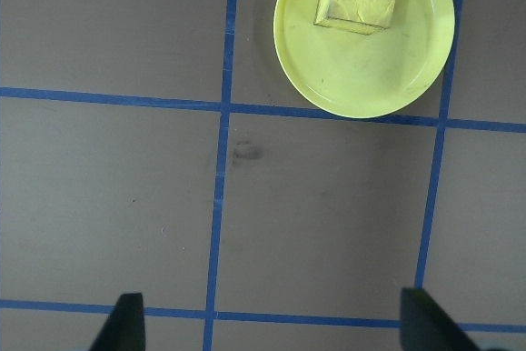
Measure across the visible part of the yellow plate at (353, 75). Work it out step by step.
Actual size: about 18.4 cm
Edges: (273, 23), (453, 23)
Size in pixels = 453 - 273 = 180 px
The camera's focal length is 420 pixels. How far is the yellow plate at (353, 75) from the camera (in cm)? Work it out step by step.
Depth = focal length * actual size / size in pixels = 420 * 18.4 / 180 = 42.9 cm
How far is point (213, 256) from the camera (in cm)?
47.3
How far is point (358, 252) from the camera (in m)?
0.477
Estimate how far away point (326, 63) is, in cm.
44.2
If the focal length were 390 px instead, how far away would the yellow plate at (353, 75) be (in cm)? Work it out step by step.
Depth = focal length * actual size / size in pixels = 390 * 18.4 / 180 = 39.9 cm
